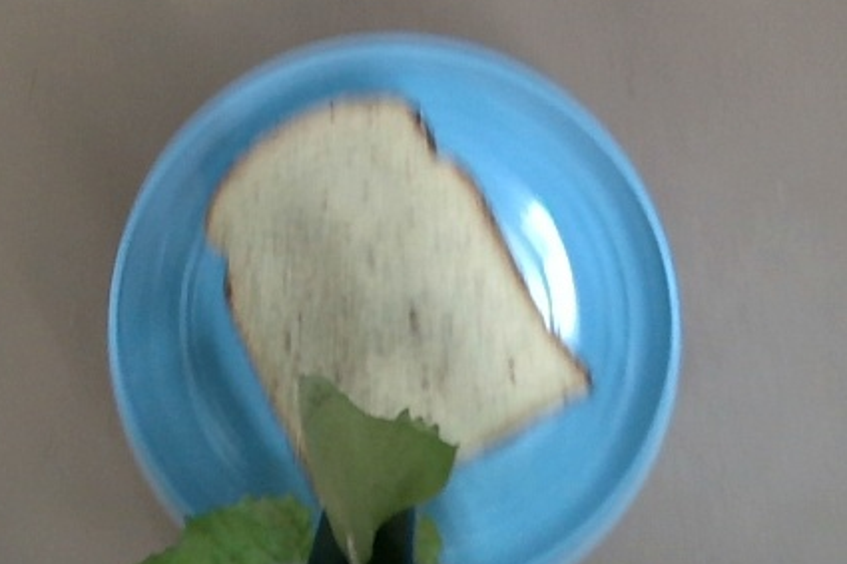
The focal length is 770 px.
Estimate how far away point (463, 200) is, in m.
0.259
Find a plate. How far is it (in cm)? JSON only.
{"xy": [622, 278], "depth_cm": 26.4}
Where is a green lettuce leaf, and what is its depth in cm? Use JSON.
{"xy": [371, 457], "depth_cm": 14.5}
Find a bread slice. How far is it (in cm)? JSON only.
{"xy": [379, 285], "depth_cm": 25.7}
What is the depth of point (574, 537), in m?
0.264
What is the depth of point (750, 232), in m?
0.278
